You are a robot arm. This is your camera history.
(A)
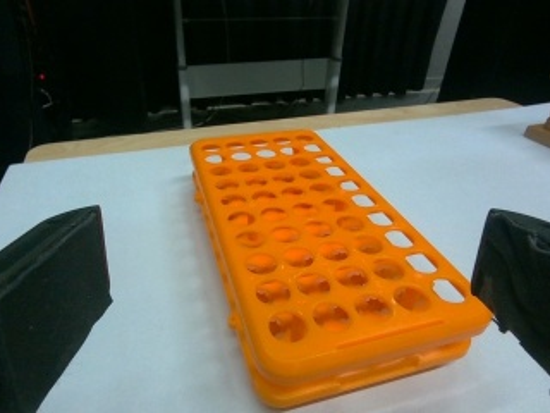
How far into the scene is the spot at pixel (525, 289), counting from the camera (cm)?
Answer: Approx. 7.6 centimetres
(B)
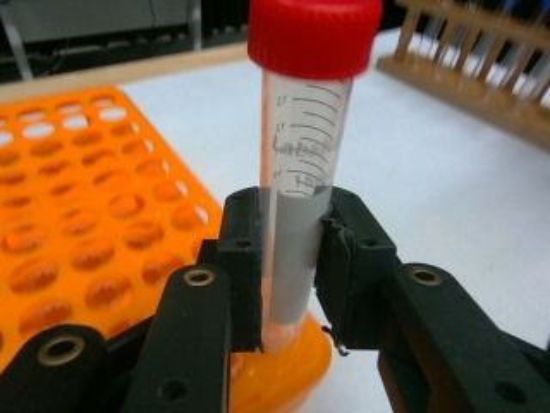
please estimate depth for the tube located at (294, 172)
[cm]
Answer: Approx. 7.6 centimetres
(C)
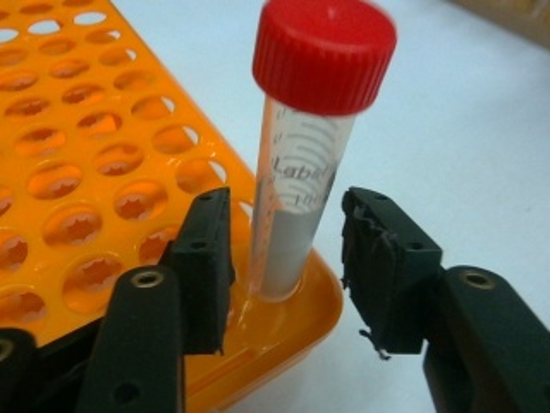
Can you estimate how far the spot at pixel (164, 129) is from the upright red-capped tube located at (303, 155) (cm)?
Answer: Approx. 9.8 centimetres
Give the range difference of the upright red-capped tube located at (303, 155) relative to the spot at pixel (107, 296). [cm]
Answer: Approx. -3.6 centimetres
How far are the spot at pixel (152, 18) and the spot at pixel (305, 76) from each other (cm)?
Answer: Approx. 30.4 centimetres
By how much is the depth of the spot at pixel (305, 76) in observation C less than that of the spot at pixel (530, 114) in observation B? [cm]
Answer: 33.1 centimetres
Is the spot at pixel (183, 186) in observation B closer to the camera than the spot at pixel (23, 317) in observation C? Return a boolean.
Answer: False
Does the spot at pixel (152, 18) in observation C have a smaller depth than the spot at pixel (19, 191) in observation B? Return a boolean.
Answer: False
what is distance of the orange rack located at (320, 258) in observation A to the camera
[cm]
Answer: Approx. 21.8 centimetres
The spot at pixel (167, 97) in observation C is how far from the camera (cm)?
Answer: Approx. 16.0 centimetres
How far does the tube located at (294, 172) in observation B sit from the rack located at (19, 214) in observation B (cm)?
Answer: Approx. 15.0 centimetres
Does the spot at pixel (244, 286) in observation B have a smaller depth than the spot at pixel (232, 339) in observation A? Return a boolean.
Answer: True
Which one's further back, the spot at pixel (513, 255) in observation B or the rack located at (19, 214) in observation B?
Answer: The spot at pixel (513, 255) in observation B
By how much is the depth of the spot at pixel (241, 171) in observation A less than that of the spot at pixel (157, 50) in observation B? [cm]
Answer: 167.5 centimetres
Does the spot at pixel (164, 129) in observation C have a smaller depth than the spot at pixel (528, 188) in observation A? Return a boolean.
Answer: True
